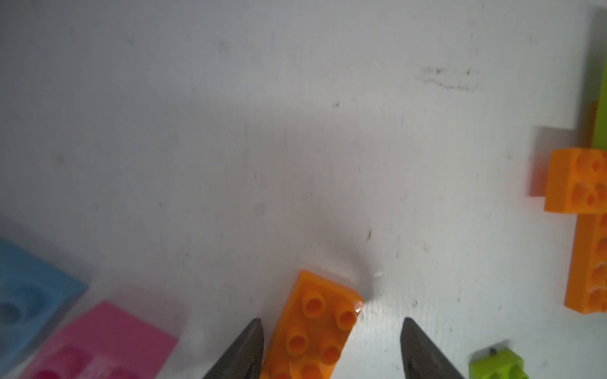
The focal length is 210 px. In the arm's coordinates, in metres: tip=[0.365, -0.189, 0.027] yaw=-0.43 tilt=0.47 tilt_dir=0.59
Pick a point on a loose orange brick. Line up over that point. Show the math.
Loose orange brick: at (315, 328)
Where the gripper would land: (319, 321)
Error right in the image ≈ -0.004 m
Error up in the image ≈ 0.001 m
Image right, in the arm's axes = (cos(yaw), sin(yaw)) = (cos(-0.43), sin(-0.43)) = (0.909, -0.417)
Image up, in the arm's axes = (-sin(yaw), cos(yaw)) = (0.417, 0.909)
Move = error right × image right + error up × image up = -0.004 × (0.909, -0.417) + 0.001 × (0.417, 0.909) = (-0.003, 0.003) m
Goal = tip + move = (0.365, -0.189) + (-0.003, 0.003) = (0.362, -0.186) m
Distance to move = √((-0.003)² + 0.003²) = 0.004 m
Lined up before the move (within 0.02 m)? 0.004 < 0.02, so yes
